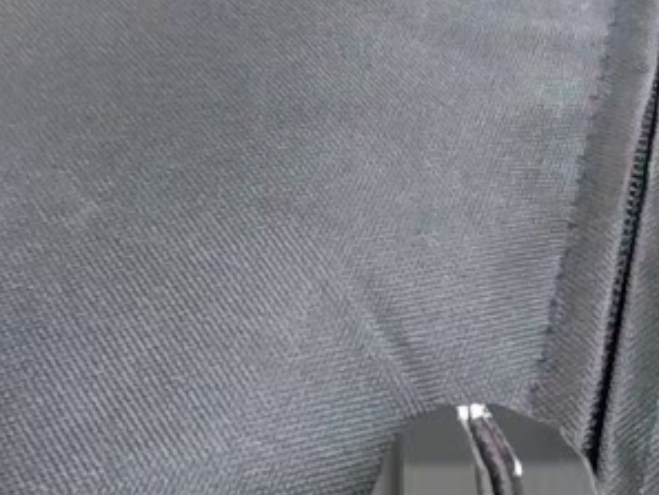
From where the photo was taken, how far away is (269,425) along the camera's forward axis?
9.7 centimetres

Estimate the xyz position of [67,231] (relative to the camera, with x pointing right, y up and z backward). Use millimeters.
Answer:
(-34, 2, -116)

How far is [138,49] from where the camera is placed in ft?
0.45

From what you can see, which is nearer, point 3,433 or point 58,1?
point 3,433

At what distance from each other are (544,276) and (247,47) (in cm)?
5.8

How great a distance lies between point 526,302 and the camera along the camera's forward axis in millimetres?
110

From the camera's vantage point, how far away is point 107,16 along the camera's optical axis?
0.14 m

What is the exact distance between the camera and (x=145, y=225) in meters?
0.12

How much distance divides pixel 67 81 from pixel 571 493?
0.10 metres

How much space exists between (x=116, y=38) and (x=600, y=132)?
7.4cm

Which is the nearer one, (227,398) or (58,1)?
(227,398)

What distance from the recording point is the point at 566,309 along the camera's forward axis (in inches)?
4.30

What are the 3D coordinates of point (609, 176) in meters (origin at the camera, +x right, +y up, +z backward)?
(0.039, 0.010, -0.122)

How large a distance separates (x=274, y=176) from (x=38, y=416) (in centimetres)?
4.4

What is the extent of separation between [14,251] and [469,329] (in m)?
0.06

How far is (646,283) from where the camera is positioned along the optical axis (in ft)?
0.36

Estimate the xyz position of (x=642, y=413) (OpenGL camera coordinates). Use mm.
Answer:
(37, -19, -99)

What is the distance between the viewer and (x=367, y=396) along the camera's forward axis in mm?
100

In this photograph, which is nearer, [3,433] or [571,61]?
[3,433]

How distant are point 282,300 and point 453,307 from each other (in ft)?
0.07

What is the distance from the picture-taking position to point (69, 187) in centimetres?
12.1
